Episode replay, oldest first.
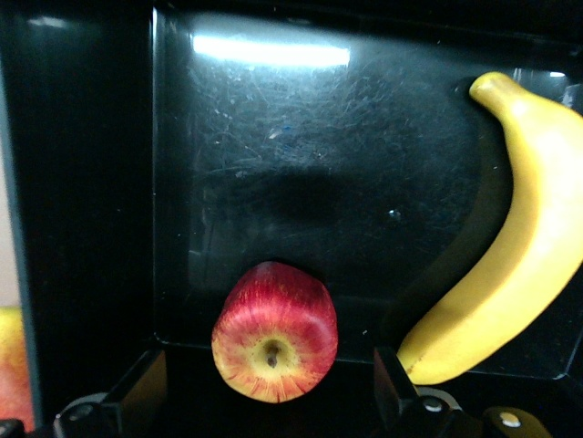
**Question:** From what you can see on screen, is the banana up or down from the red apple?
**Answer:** up

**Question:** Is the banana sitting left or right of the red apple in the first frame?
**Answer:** right

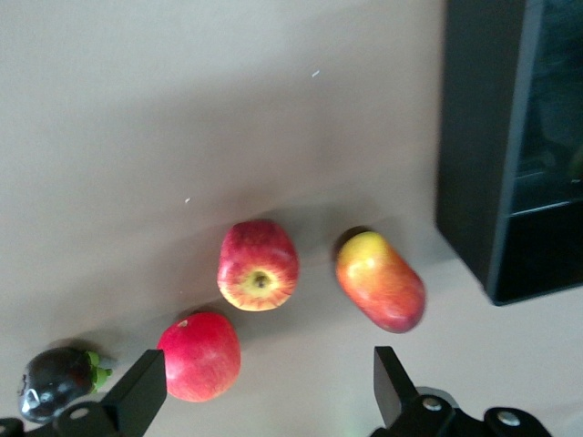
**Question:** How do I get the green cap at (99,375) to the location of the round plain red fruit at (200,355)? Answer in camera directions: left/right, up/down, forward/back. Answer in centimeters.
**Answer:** 10.9 cm right, 3.5 cm up and 3.9 cm back

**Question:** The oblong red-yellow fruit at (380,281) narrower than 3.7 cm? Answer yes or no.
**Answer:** no

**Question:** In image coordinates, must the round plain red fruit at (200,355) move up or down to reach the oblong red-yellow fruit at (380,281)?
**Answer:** up

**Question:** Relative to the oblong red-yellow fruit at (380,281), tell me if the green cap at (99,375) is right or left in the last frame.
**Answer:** left

